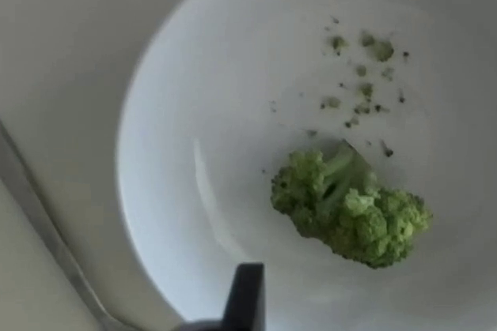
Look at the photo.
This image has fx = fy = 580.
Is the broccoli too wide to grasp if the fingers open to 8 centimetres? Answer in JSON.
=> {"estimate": false}
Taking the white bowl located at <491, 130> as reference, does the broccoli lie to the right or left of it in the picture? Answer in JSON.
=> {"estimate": "left"}
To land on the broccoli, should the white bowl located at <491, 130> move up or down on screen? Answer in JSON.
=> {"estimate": "down"}
